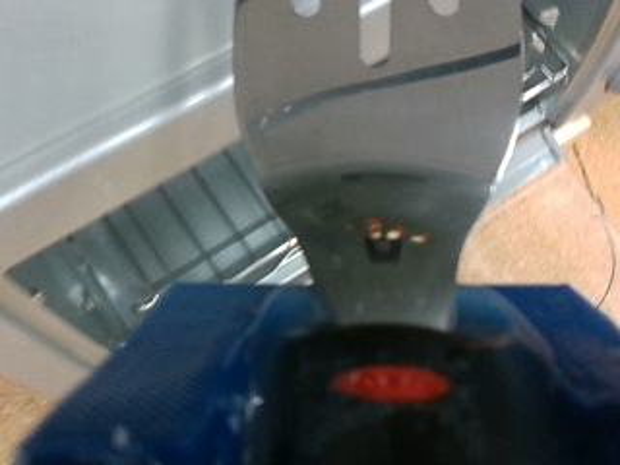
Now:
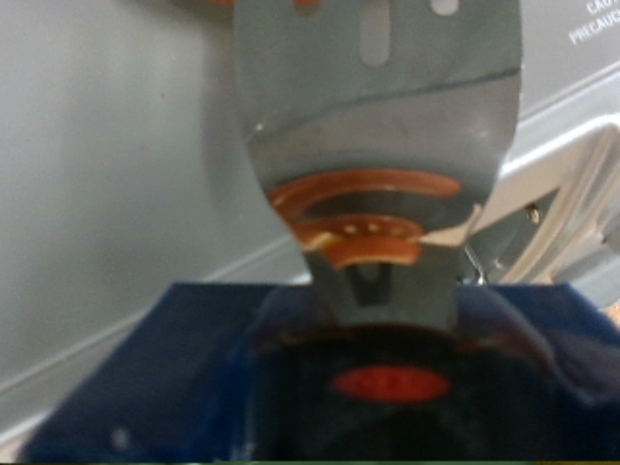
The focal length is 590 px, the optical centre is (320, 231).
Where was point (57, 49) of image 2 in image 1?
out of view
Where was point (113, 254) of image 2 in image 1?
out of view
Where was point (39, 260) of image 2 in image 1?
out of view
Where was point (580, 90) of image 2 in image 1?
out of view
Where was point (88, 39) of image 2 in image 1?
out of view
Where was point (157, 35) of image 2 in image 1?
out of view
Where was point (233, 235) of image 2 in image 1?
out of view
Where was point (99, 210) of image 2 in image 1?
out of view
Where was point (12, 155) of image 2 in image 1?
out of view
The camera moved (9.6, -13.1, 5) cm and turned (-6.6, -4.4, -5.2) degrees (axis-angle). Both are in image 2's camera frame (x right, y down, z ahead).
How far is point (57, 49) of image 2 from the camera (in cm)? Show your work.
Match in image 1: out of view, so can't triangulate
Depth by eye ≈ 13.8 cm
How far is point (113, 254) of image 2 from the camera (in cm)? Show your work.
Match in image 1: out of view, so can't triangulate
Depth by eye ≈ 13.0 cm
